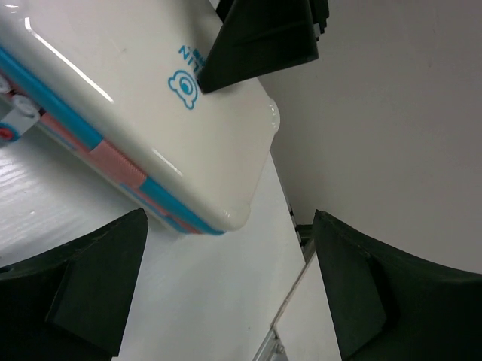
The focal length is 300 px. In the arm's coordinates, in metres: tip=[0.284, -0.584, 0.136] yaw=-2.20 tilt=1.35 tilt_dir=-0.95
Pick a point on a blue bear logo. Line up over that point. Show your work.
Blue bear logo: at (181, 83)
Going straight down, the gripper lands at: (105, 235)
Error right in the picture ~ -0.009 m (measured in the arm's xy plane; from this camera angle, the point appears right of the landing spot)
Error up in the picture ~ 0.087 m
Picture right, in the arm's axes = (cos(yaw), sin(yaw)) = (cos(-2.20), sin(-2.20)) = (-0.589, -0.808)
Picture up, in the arm's axes = (-sin(yaw), cos(yaw)) = (0.808, -0.589)
Move = error right * picture right + error up * picture up = -0.009 * (-0.589, -0.808) + 0.087 * (0.808, -0.589) = (0.076, -0.044) m
Goal = tip + move = (0.284, -0.584) + (0.076, -0.044) = (0.360, -0.628) m
Length of the move = sqrt(0.076**2 + (-0.044)**2) = 0.088 m
Lined up to begin with (within 0.02 m)? 0.088 >= 0.02, so no
